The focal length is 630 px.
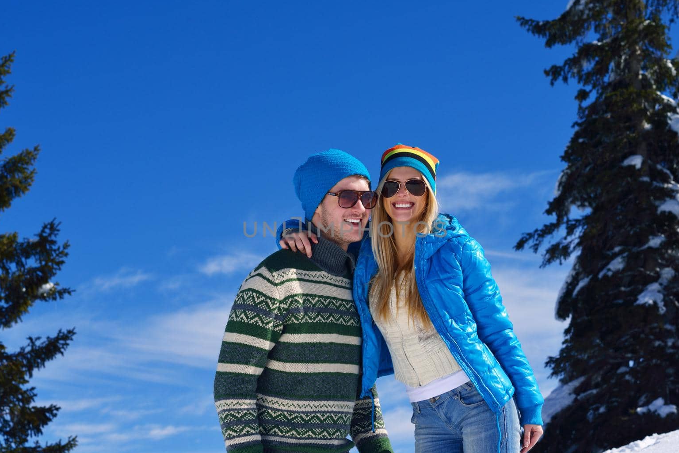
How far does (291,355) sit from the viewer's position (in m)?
3.26

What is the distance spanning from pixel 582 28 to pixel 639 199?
4.54m

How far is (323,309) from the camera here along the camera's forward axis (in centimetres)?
335

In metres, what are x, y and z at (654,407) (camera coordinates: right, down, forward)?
(5.74, 3.30, 11.41)

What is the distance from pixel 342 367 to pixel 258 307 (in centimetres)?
57

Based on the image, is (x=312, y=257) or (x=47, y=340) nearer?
(x=312, y=257)

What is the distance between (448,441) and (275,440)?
890mm

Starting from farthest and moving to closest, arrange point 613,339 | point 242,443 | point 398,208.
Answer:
point 613,339
point 398,208
point 242,443

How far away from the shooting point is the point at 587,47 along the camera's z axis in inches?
564

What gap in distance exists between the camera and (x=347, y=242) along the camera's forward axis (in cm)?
369

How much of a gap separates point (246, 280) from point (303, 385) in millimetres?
617

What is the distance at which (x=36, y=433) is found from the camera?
1364 centimetres

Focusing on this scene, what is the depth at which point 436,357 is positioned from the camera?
320 centimetres

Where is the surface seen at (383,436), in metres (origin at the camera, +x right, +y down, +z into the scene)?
(0.26, 1.24, 3.71)

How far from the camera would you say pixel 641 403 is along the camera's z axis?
1202 centimetres

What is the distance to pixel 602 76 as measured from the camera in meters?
14.3

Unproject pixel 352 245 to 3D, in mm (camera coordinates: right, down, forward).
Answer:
(81, 115, 3892)

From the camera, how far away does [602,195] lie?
44.0ft

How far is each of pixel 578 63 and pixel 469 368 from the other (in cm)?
1323

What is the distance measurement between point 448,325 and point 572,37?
45.3ft

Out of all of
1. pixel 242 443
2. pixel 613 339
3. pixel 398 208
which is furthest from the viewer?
pixel 613 339

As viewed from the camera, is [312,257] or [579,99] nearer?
[312,257]

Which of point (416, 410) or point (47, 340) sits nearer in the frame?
point (416, 410)
